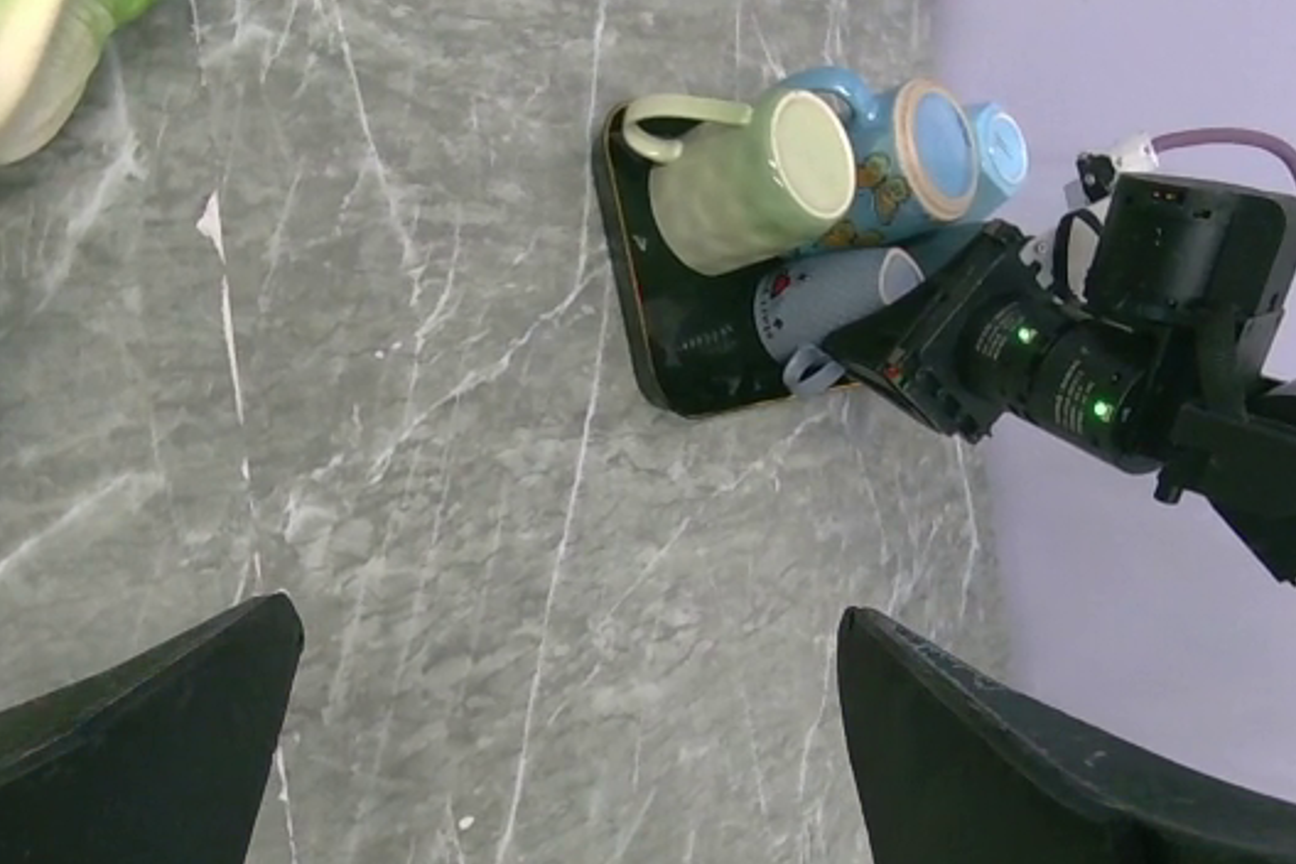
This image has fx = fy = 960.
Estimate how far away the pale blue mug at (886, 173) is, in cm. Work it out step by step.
True size ~ 8.6 cm
Edges: (876, 94), (896, 243)
Apparent size = sqrt((896 - 876)**2 + (243 - 94)**2) = 150 px
Distance from the camera = focal length * true size / apparent size = 960 * 8.6 / 150 = 55.0 cm
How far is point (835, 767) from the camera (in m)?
0.635
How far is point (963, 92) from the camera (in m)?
0.821
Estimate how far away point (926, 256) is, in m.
0.602
